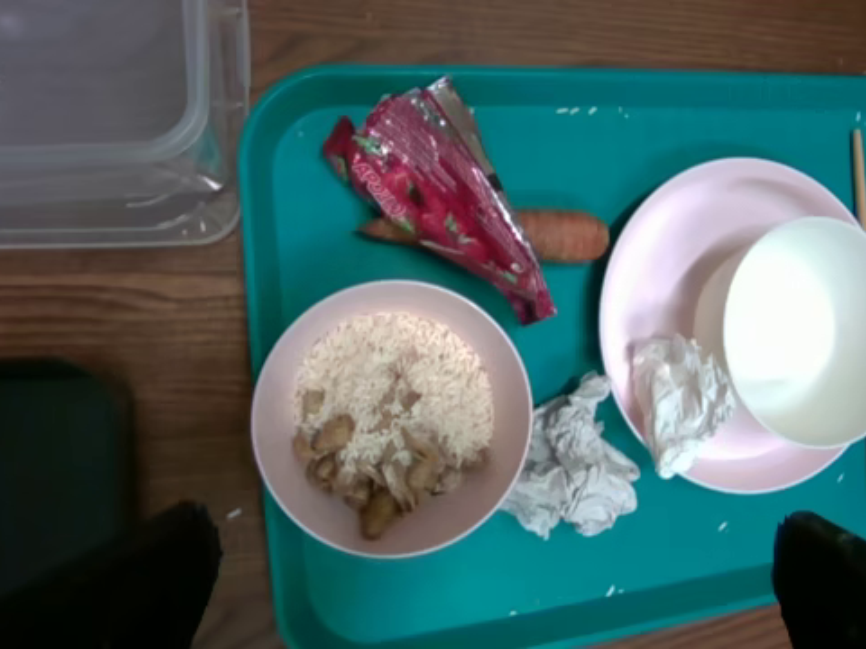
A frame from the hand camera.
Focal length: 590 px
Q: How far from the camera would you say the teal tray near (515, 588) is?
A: 30.9 cm.
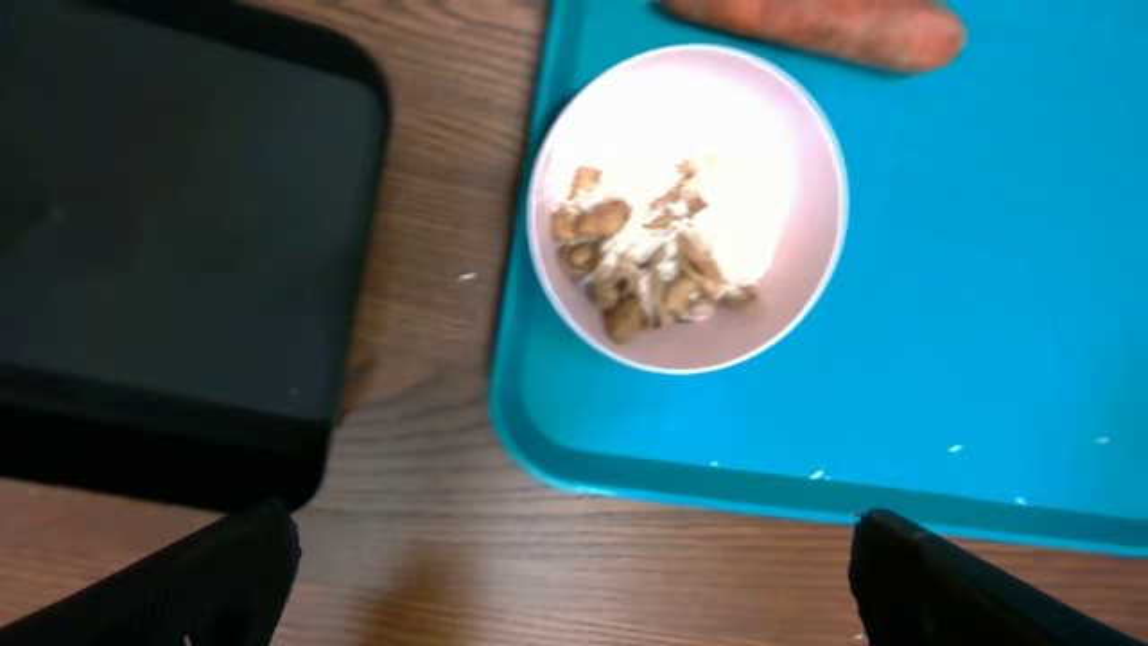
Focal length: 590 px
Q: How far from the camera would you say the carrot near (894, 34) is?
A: 23.0 cm.
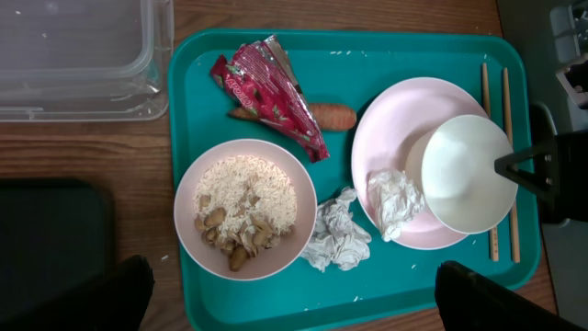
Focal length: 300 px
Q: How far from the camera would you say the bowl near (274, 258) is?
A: 27.1 cm.
